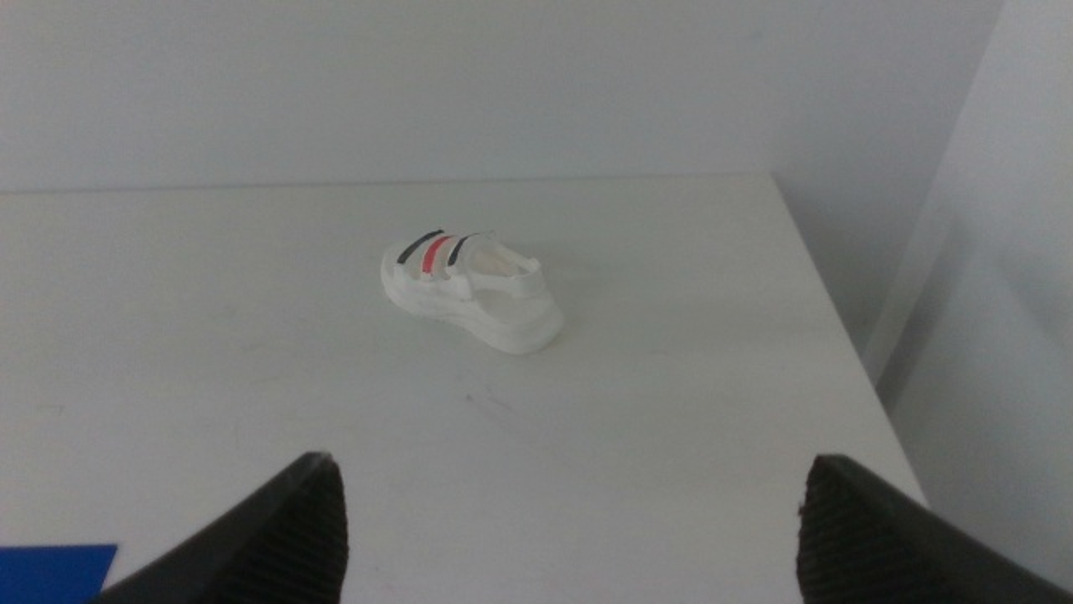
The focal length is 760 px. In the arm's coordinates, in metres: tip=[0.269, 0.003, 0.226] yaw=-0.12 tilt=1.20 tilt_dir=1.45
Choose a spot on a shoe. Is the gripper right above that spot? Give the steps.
Shoe: at (473, 289)
Where the gripper would land: below the picture
Gap right in the picture ≈ -0.045 m
Gap up in the picture ≈ 0.275 m
Picture right, in the arm's axes = (cos(yaw), sin(yaw)) = (cos(-0.12), sin(-0.12)) = (0.993, -0.120)
Picture up, in the arm's axes = (-sin(yaw), cos(yaw)) = (0.120, 0.993)
Move = gap right · picture right + gap up · picture up = -0.045 · (0.993, -0.120) + 0.275 · (0.120, 0.993) = (-0.012, 0.278) m
Goal = tip + move = (0.269, 0.003) + (-0.012, 0.278) = (0.257, 0.281) m
Length of the move = √((-0.012)² + 0.278²) = 0.278 m
Lined up (within 0.02 m)? 0.278 ≥ 0.02, so no
